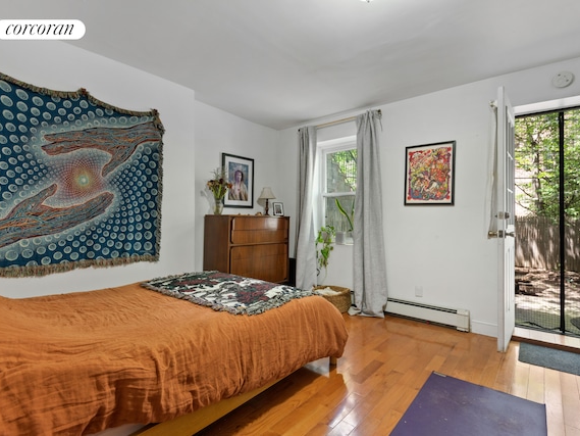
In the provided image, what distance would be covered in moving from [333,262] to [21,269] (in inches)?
124

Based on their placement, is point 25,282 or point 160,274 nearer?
point 25,282

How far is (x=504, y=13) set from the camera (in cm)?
195

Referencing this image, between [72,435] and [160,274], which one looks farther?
[160,274]

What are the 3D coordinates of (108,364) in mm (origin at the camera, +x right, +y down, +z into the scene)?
(-702, 565, 1187)

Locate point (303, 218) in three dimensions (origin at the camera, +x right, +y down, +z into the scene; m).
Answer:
(0.19, 0.00, 4.11)

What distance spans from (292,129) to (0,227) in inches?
136

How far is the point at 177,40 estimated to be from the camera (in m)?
2.42

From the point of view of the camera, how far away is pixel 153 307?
6.13 feet

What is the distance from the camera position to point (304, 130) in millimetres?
4218

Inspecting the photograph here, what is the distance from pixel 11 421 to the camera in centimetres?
98

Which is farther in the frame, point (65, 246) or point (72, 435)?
point (65, 246)

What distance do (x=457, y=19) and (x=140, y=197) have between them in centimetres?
298

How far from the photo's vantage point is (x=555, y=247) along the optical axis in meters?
2.90

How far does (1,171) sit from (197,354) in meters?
2.03

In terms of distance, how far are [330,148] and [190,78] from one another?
6.68 ft

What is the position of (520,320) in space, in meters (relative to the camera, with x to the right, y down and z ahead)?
(2.43, 1.07, 3.06)

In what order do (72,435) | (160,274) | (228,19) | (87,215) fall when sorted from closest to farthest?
1. (72,435)
2. (228,19)
3. (87,215)
4. (160,274)

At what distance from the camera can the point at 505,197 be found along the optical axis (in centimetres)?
245

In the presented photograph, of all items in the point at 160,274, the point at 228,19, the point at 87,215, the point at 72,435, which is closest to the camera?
the point at 72,435

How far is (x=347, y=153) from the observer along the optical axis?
4.10 metres

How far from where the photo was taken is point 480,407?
1.70m

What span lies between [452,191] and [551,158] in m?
1.02
